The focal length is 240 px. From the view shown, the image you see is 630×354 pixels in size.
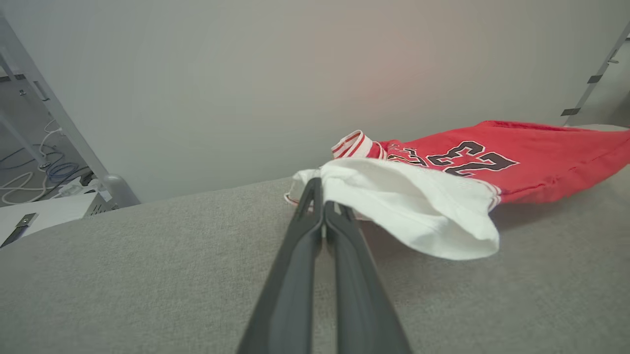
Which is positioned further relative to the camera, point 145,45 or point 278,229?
point 145,45

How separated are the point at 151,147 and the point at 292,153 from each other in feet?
0.962

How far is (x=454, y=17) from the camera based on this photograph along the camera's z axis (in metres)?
0.426

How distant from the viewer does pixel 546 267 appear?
0.671ft

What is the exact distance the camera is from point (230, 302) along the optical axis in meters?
0.190

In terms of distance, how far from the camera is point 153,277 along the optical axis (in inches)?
8.22

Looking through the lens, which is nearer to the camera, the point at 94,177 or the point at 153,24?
the point at 153,24

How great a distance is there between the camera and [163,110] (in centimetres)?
44.7

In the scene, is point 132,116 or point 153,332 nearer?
point 153,332

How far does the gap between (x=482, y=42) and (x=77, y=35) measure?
0.711m

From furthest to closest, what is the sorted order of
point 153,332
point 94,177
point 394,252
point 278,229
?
1. point 94,177
2. point 278,229
3. point 394,252
4. point 153,332

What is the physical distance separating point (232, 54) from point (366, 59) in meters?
0.242

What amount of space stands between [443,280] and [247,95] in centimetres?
41.9

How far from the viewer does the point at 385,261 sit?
21.5 cm

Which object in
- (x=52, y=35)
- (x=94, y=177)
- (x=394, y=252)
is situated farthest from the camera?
(x=94, y=177)

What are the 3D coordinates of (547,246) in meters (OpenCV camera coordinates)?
(0.225, 0.075, 0.221)

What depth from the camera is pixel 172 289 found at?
0.200 meters

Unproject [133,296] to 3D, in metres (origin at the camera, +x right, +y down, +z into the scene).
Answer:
(-0.152, 0.108, 0.195)

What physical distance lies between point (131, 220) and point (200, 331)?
0.576 ft

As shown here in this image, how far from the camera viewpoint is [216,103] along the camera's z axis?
45.4cm

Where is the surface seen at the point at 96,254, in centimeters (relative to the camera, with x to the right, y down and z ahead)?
(-21.9, 8.7, 23.2)

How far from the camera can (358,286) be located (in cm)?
6.1
